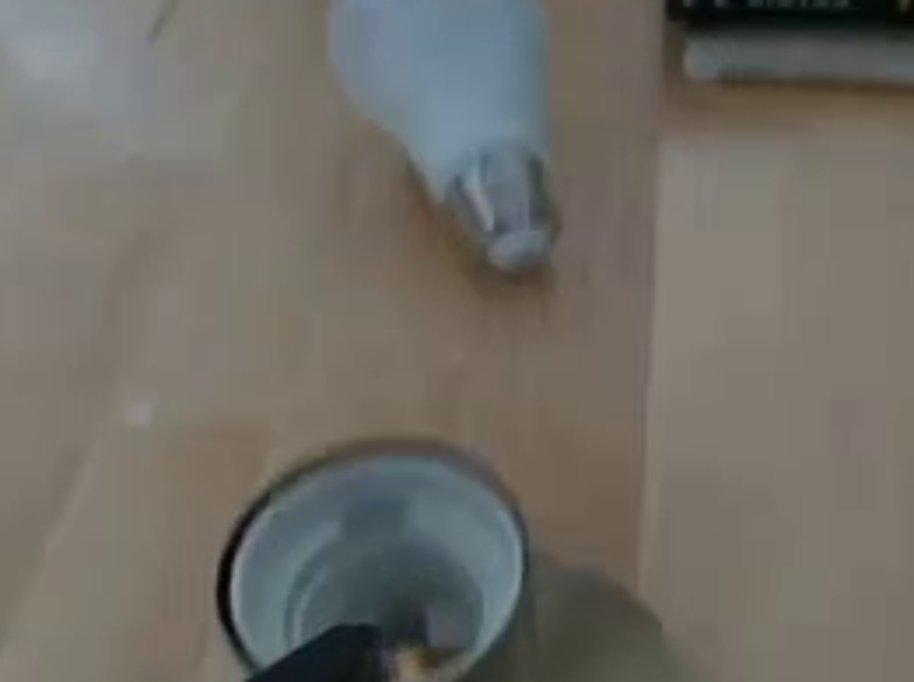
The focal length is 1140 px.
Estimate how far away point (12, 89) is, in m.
0.355
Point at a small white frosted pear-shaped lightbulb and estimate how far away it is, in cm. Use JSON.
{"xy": [435, 8], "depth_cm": 29.2}
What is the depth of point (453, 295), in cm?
28.3
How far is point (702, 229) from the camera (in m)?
0.294
